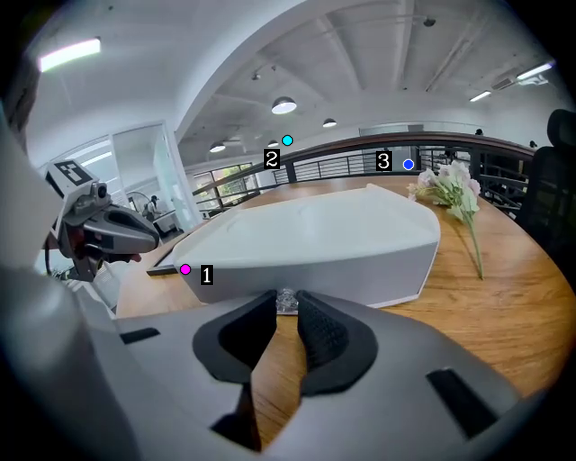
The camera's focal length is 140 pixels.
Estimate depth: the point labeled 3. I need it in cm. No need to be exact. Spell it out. Three hundred eighty-three centimetres
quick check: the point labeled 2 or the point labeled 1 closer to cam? The point labeled 1
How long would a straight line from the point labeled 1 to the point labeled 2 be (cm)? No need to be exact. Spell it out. Six hundred thirty-nine centimetres
